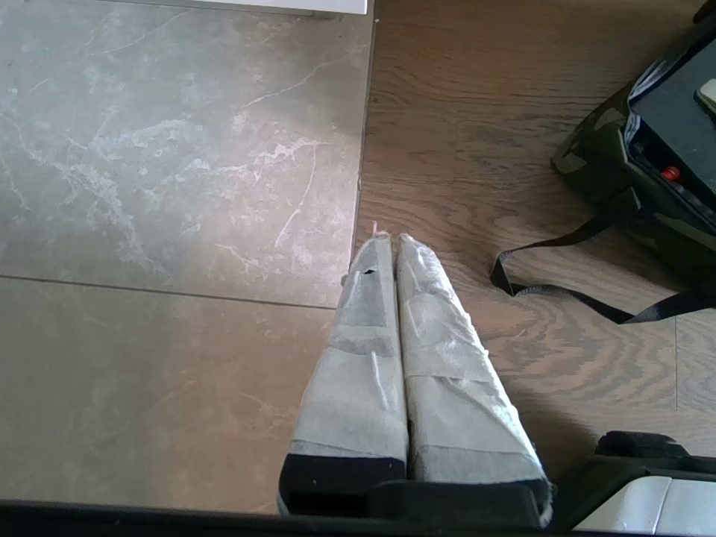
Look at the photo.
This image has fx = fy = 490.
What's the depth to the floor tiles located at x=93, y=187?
The depth is 0.652 meters.
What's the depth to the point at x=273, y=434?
The depth is 0.601 meters.
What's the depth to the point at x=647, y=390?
The depth is 0.625 meters.
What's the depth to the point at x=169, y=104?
The depth is 0.679 meters.
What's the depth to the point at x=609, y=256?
The depth is 0.654 meters.
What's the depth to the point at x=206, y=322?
The depth is 0.623 meters.
